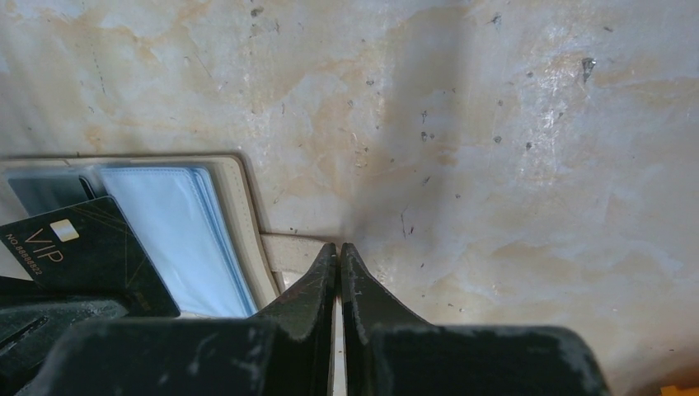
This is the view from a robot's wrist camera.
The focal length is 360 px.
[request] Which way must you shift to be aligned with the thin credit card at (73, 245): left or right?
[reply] Left.
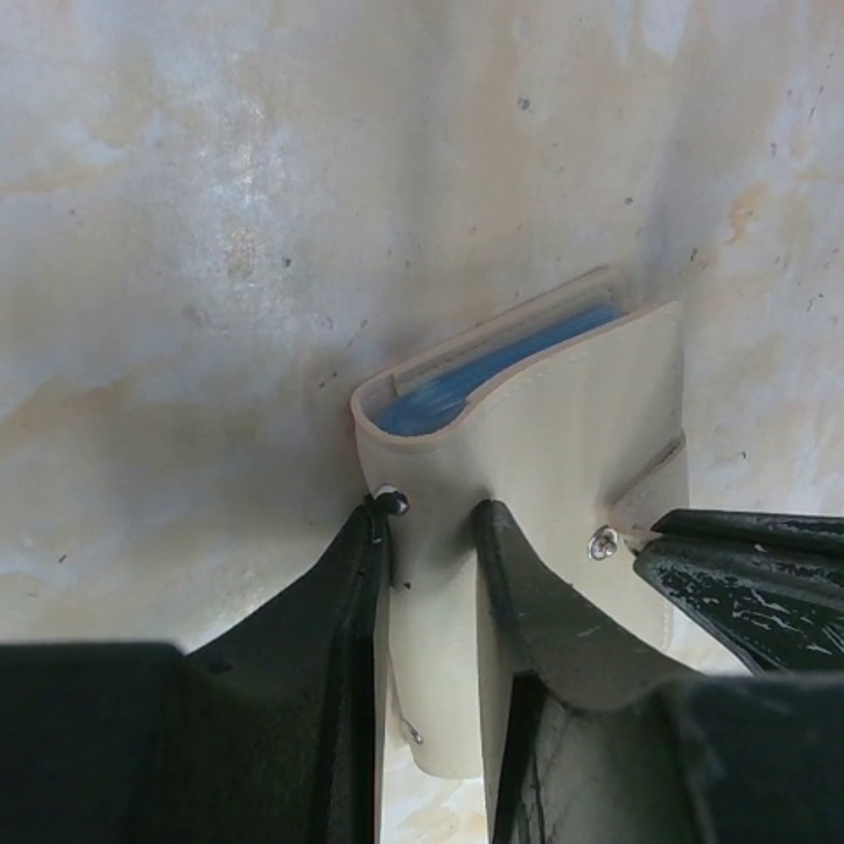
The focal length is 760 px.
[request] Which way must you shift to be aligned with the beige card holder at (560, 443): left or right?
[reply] Right.
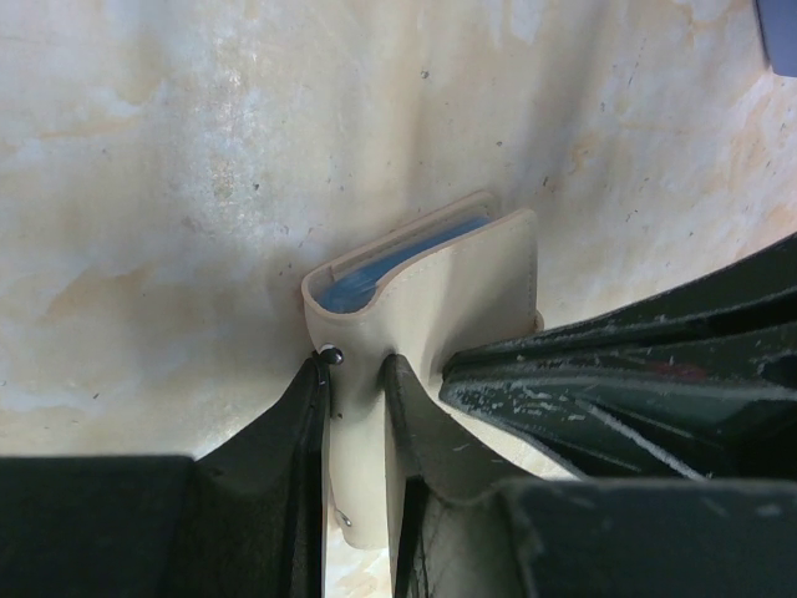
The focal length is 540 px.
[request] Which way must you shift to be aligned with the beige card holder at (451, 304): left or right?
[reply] Right.
